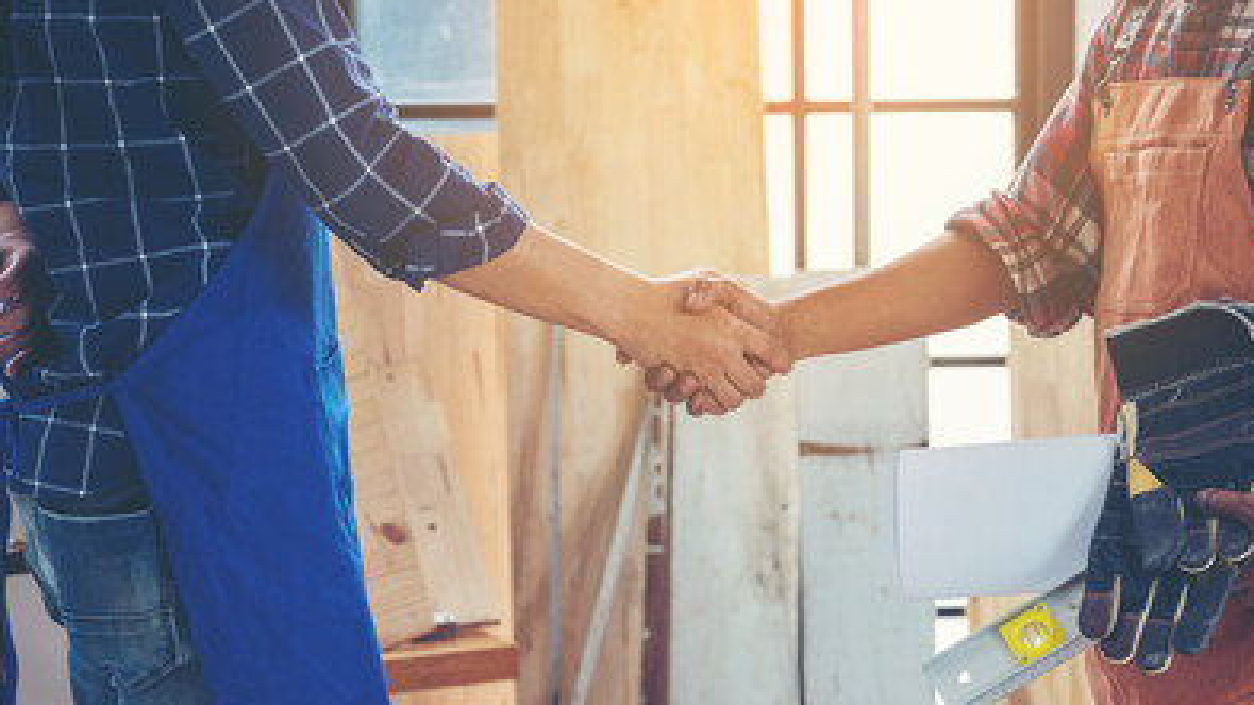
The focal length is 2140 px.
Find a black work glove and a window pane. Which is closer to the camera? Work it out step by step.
Black work glove: pixel (1169, 467), depth ≈ 140.6 cm
Window pane: pixel (936, 189), depth ≈ 278.4 cm
Comparison: 140.6 < 278.4
Answer: black work glove
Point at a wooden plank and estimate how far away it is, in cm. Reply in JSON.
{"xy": [477, 390], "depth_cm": 237.4}
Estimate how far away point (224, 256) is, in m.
1.410
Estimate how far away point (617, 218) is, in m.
2.368
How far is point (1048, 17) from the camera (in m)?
2.745
